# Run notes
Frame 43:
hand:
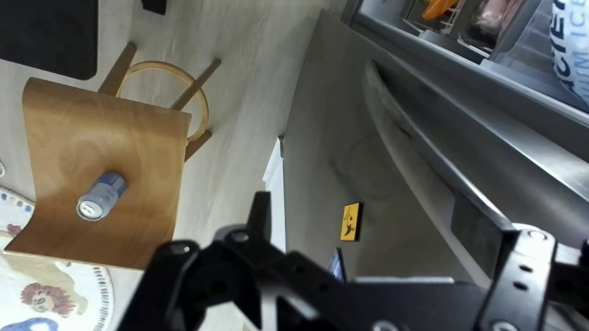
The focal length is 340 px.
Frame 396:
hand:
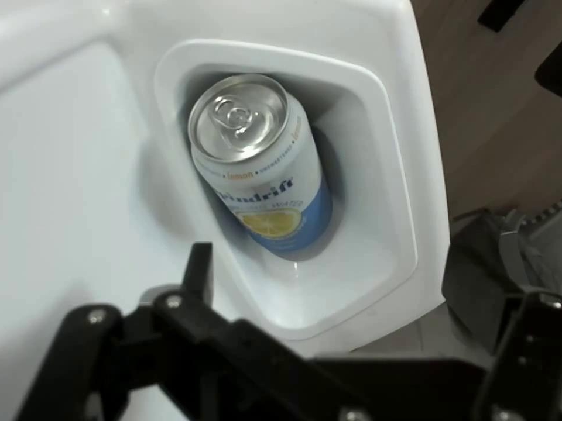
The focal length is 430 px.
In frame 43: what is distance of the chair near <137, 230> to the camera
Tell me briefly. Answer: The z-distance from the camera to the chair near <137, 230> is 941 millimeters.
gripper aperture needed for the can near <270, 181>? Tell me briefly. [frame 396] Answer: Side to side, the width of the can near <270, 181> is about 67 millimeters.
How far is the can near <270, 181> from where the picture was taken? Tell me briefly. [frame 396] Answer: Looking through the camera, the can near <270, 181> is about 241 millimeters away.
